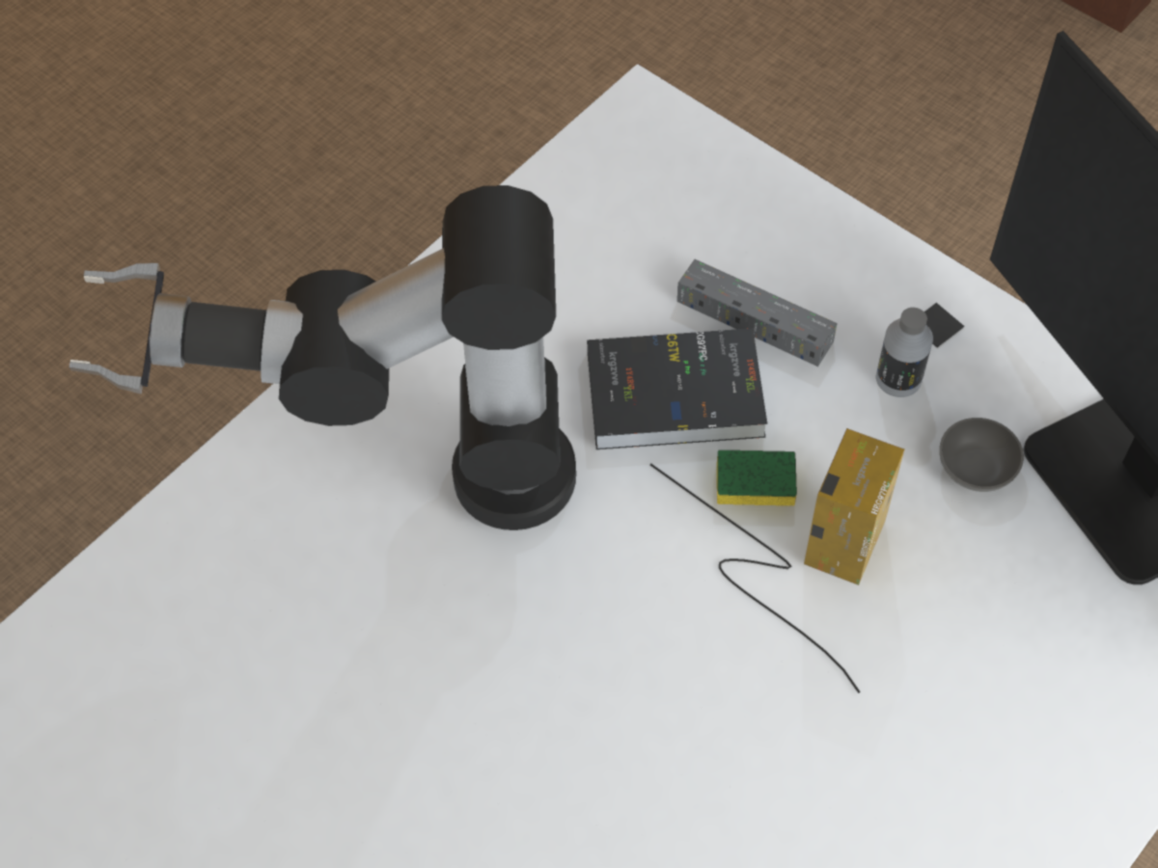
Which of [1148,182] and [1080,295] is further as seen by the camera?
[1080,295]

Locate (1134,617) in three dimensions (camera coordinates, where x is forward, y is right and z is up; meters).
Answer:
(1.921, 0.614, -0.203)

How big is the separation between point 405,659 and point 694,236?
67.4 cm

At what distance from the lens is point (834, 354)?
6.932ft

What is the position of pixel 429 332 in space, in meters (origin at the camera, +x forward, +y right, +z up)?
(1.691, -0.145, 0.099)

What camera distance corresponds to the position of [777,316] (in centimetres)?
209.4

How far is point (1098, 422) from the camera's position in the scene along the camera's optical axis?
2.043 meters

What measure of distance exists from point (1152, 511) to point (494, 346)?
808 mm

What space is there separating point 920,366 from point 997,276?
106.9cm

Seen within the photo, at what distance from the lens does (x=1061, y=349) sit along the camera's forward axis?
2110mm

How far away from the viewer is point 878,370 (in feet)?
6.802

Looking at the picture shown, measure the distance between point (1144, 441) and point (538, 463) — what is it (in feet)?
2.211

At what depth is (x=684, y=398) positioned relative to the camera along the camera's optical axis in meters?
2.047

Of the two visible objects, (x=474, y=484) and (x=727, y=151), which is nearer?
(x=474, y=484)

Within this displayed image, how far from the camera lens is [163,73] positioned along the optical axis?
3314 mm

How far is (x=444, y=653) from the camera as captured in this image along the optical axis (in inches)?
75.33

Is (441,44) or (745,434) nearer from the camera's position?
(745,434)
